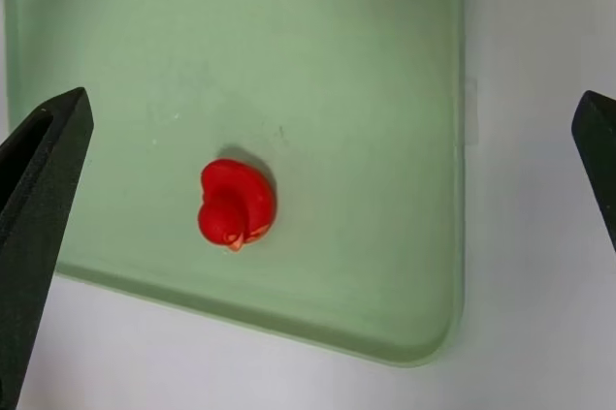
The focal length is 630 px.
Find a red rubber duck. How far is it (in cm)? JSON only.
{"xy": [238, 195], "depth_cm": 35.0}
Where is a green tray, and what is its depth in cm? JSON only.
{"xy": [238, 1], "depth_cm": 37.0}
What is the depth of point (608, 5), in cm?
25.4
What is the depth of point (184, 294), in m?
0.41
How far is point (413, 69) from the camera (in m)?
0.30
